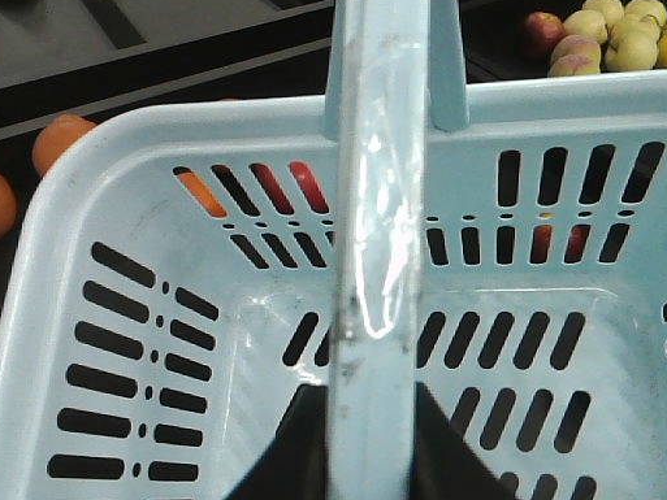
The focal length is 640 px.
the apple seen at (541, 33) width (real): 7 centimeters
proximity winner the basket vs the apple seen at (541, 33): the basket
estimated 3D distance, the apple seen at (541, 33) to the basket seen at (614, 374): 86 centimeters
